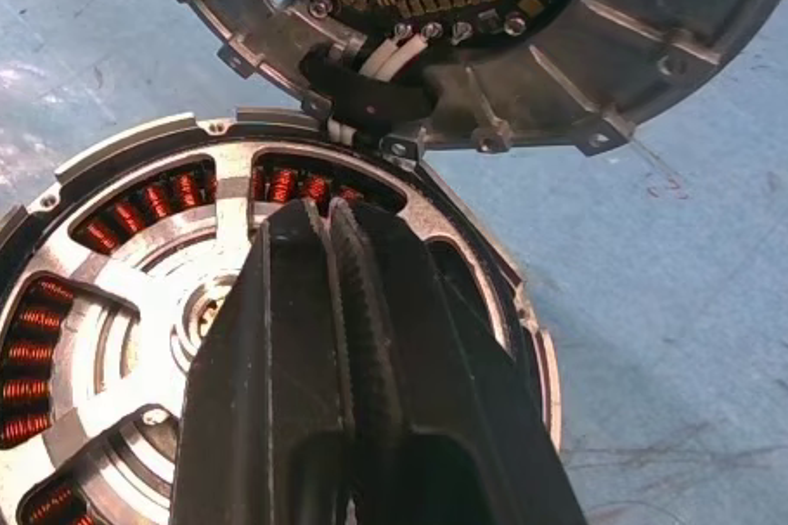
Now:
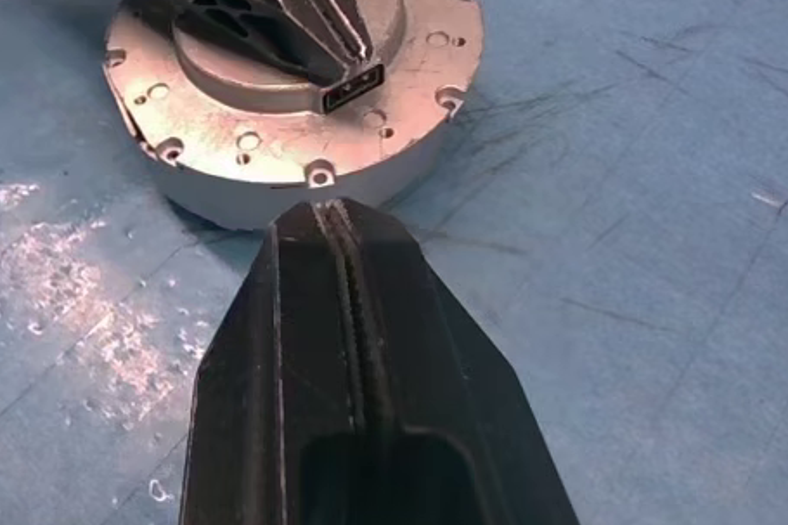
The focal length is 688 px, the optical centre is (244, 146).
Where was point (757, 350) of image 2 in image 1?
out of view
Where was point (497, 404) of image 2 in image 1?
on the gripper
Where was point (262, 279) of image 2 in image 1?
on the gripper
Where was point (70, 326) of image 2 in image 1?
out of view
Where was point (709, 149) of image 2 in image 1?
out of view
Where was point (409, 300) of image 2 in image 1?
on the gripper
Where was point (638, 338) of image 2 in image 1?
out of view
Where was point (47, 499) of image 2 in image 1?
out of view
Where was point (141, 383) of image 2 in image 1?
out of view
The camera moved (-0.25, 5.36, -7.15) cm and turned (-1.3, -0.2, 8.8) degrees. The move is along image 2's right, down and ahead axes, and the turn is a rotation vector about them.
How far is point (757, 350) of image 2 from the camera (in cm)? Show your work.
Match in image 1: out of view, so can't triangulate
Estimated depth ≈ 15.7 cm
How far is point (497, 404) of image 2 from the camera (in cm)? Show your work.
Match in image 1: it moves with the camera, so can't triangulate
Estimated depth ≈ 6.4 cm
